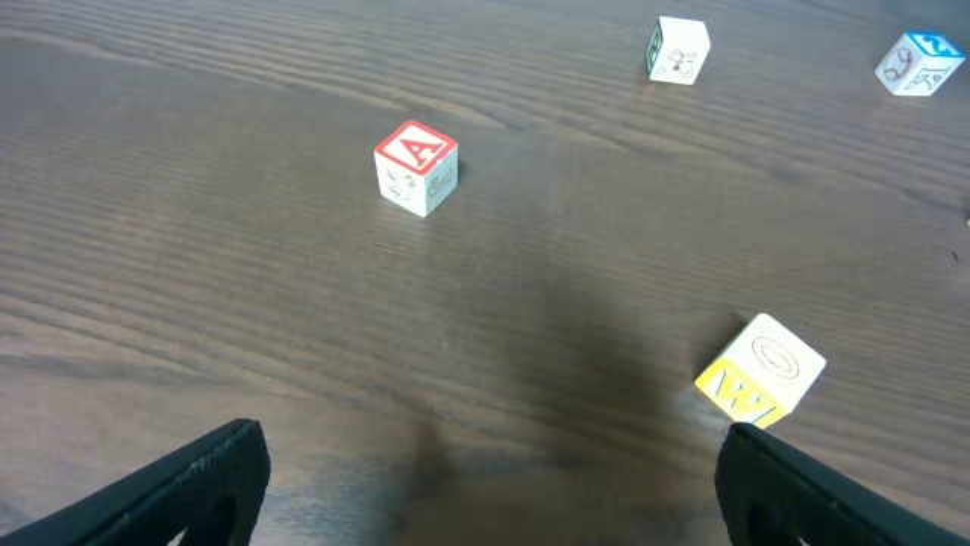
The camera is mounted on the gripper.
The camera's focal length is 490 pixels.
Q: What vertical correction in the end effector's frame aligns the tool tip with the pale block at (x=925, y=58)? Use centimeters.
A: up: 5.8
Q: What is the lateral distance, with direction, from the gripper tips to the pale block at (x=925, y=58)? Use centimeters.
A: right: 28.5
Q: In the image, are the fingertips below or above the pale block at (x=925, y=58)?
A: Below.
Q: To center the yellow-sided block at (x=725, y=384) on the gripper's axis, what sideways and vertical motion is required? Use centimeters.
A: right: 9.4, then down: 5.3
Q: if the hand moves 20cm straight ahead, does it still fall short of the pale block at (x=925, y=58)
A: Yes.
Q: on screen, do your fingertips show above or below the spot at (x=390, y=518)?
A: Above.
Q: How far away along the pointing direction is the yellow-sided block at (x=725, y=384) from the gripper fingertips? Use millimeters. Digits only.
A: 85
